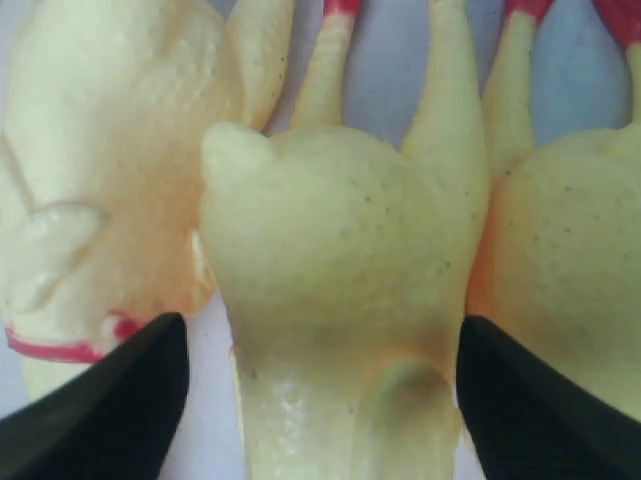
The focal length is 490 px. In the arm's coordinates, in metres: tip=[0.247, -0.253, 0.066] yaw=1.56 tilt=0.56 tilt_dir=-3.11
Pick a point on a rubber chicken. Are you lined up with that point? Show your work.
Rubber chicken: pixel (339, 235)
Spot straight below the gripper: (325, 348)
Offset right in the image: about 0.004 m
Offset up in the image: about 0.027 m
Image right, in the arm's axes = (cos(yaw), sin(yaw)) = (cos(1.56), sin(1.56)) = (0.011, 1.000)
Image up, in the arm's axes = (-sin(yaw), cos(yaw)) = (-1.000, 0.011)
Move = offset right * image right + offset up * image up = 0.004 * (0.011, 1.000) + 0.027 * (-1.000, 0.011) = (-0.027, 0.004) m
Target = tip + move = (0.247, -0.253) + (-0.027, 0.004) = (0.220, -0.249) m
Distance to move = sqrt((-0.027)^2 + 0.004^2) = 0.027 m
Lined up (within 0.02 m)? 0.027 >= 0.02, so no
